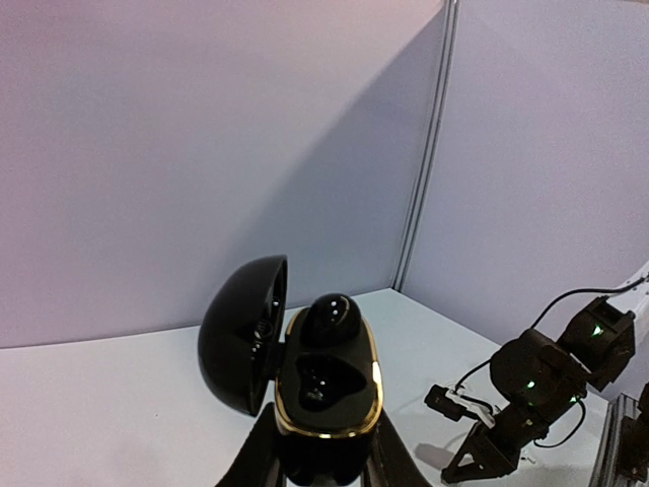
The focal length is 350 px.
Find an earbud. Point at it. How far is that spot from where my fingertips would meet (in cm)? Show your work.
Where the fingertips would meet: at (322, 416), depth ≈ 9.3 cm
Earbud: at (332, 322), depth ≈ 7.6 cm
Forward = object depth - fingertip depth = 7.6 - 9.3 = -1.7 cm
Right of the fingertips ≈ 0.2 cm
Down from the fingertips ≈ -3.4 cm
Straight-line distance = √(forward² + right² + down²) = √((-1.7)² + 0.2² + (-3.4)²) = 3.8 cm
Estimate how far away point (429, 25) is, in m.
0.820
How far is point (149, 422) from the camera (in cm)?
37.6
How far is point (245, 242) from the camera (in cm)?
66.5
